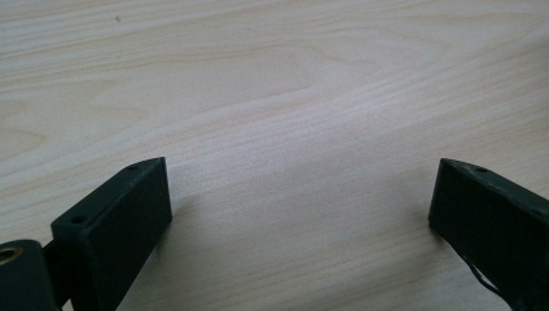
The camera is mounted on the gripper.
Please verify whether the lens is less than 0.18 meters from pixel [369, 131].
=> yes
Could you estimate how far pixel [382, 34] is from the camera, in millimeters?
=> Estimated at 142 millimeters.
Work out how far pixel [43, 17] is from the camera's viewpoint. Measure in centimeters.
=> 15.2 centimeters from the camera.
